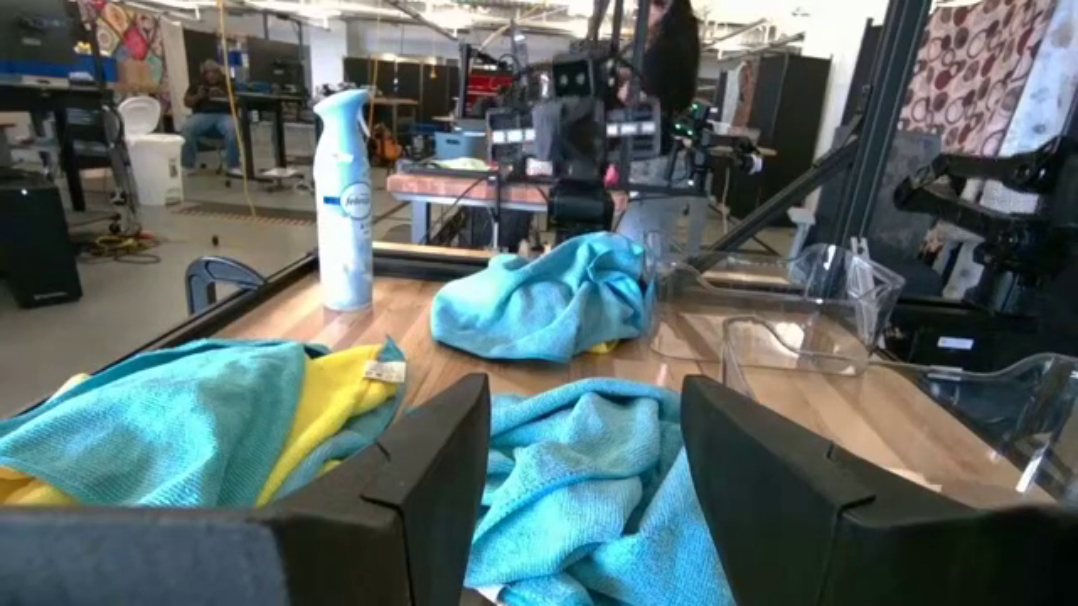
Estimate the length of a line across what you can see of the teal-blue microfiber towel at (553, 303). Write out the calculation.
Physical size ≈ 25.6 cm
Edges: (431, 333), (641, 282)
Apparent size = √((641 − 431)² + (333 − 282)²) = 216 px
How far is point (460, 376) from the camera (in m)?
0.509
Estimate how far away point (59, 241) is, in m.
2.444
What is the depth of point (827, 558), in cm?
6.2
